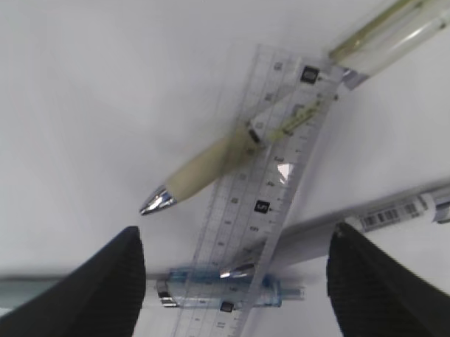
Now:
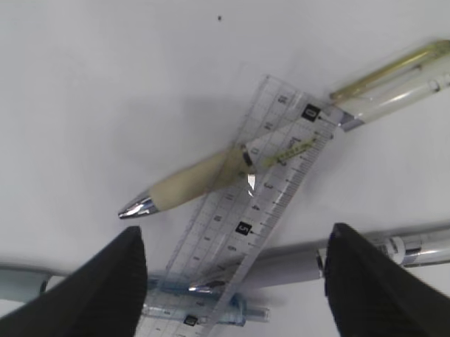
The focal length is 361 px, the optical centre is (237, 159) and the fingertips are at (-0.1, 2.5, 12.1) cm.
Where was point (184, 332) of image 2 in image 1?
[222, 320]
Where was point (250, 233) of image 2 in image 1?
[269, 210]
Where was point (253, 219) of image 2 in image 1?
[270, 196]
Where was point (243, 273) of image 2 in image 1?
[269, 253]
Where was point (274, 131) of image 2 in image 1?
[275, 102]
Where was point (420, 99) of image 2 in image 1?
[425, 39]
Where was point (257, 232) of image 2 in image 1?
[276, 209]
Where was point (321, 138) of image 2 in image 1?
[325, 100]
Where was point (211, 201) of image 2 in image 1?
[225, 184]
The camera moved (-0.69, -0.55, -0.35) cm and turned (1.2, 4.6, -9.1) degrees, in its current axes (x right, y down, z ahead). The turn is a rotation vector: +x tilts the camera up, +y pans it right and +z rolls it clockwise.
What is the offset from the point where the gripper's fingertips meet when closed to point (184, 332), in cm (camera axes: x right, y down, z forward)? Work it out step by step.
Same point in image 1: (222, 320)
Lens distortion: small
Without the rotation = (222, 320) rotated by (-1.2, -4.6, 9.1) degrees = (166, 324)
Parallax in x = 166 - 184 = -18 px
Pixels from centre = 166 - 237 = -71 px
Depth = (focal length × move right - pixels from centre × move ahead) / parallax = (361 × (-0.69) - (-71) × (-0.35)) / (-18) = (-249.09 - 24.85) / (-18) = -273.94 / (-18) = 15.2 cm
Right of the camera = (x - centre x) × depth / focal length = (184 - 237) × 15.2 / 361 = -2.2 cm
Down from the camera = (y - centre y) × depth / focal length = (332 - 159) × 15.2 / 361 = 7.3 cm
Offset = (right, down, depth) - fingertips = (-2.2, 7.3, 15.2) - (-0.1, 2.5, 12.1) = (-2.1, 4.8, 3.1) cm
Between the fingers? no
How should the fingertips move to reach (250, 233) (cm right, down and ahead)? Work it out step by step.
Same point in image 1: (269, 210)
Lens distortion: small
Without the rotation = (269, 210) rotated by (-1.2, -4.6, 9.1) degrees = (231, 220)
Parallax in x = 231 - 250 = -19 px
Pixels from centre = 231 - 237 = -6 px
Depth = (focal length × move right - pixels from centre × move ahead) / parallax = (361 × (-0.69) - (-6) × (-0.35)) / (-19) = (-249.09 - 2.1) / (-19) = -251.19 / (-19) = 13.2 cm
Right of the camera = (x - centre x) × depth / focal length = (250 - 237) × 13.2 / 361 = 0.5 cm
Down from the camera = (y - centre y) × depth / focal length = (233 - 159) × 13.2 / 361 = 2.7 cm
Offset = (right, down, depth) - fingertips = (0.5, 2.7, 13.2) - (-0.1, 2.5, 12.1) = (0.6, 0.2, 1.1) cm
Between the fingers? maybe
